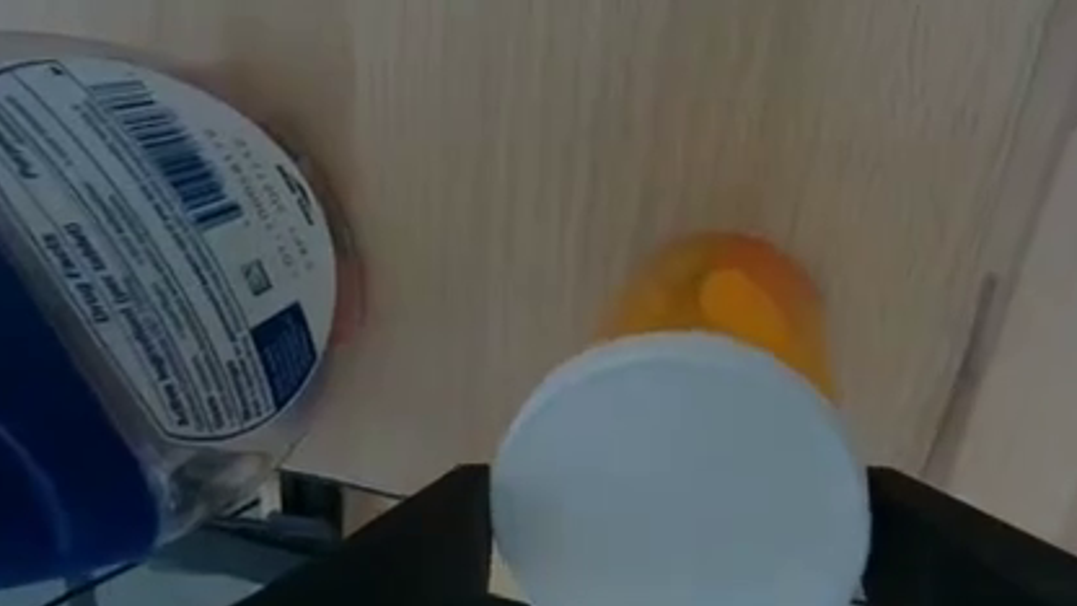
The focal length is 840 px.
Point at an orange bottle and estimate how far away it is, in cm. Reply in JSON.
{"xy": [684, 475], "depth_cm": 9.1}
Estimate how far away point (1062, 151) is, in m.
0.267
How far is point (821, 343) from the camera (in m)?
0.148
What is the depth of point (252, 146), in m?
0.143
